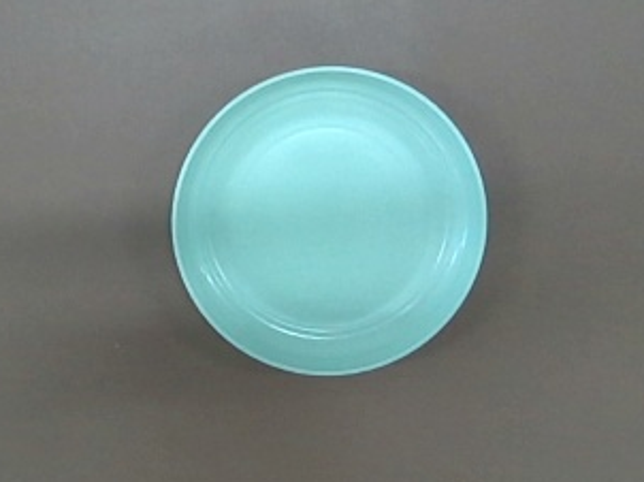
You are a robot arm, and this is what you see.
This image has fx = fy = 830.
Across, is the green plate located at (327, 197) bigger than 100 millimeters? Yes.
